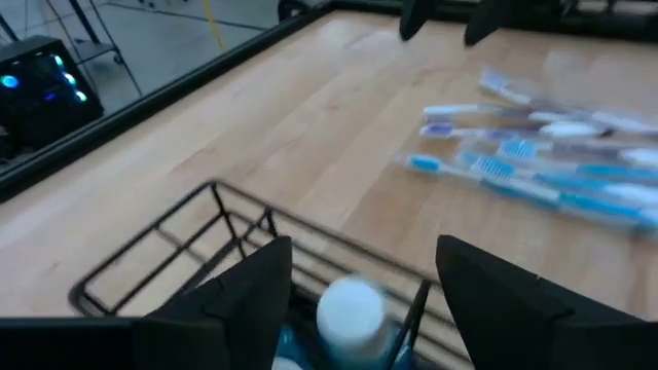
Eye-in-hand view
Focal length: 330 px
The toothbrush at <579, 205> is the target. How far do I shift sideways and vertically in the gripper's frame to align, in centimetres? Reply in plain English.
It's 17.2cm right and 3.9cm down in the gripper's frame.
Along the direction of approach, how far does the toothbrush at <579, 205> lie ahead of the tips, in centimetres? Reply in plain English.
Still 12.8cm.
